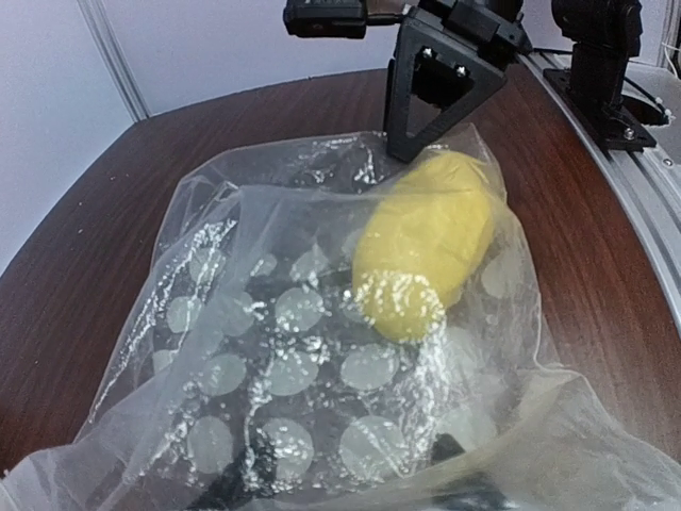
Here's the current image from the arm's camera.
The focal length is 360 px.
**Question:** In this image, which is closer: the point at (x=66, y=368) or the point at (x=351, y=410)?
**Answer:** the point at (x=351, y=410)

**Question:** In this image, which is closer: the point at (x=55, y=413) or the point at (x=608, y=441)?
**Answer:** the point at (x=608, y=441)

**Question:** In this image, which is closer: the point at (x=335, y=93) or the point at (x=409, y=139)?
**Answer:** the point at (x=409, y=139)

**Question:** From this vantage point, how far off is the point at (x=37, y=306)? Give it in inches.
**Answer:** 10.5 in

